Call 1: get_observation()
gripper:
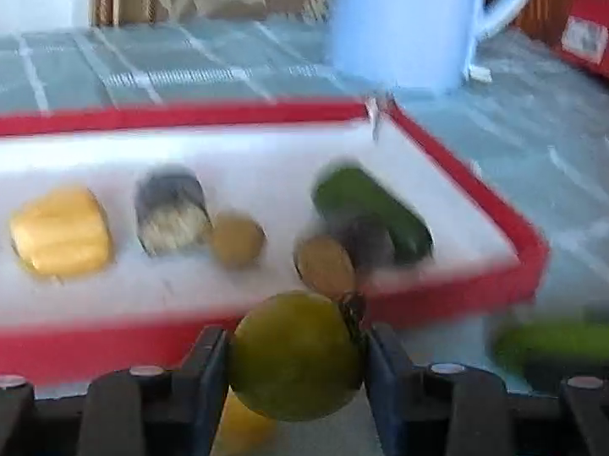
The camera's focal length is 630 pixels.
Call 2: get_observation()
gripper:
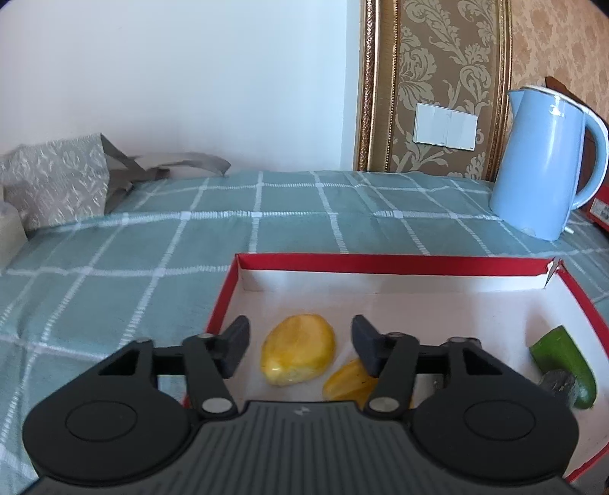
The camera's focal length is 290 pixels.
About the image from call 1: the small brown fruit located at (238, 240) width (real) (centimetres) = 2.6
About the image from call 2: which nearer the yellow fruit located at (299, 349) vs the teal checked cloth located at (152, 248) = yellow fruit
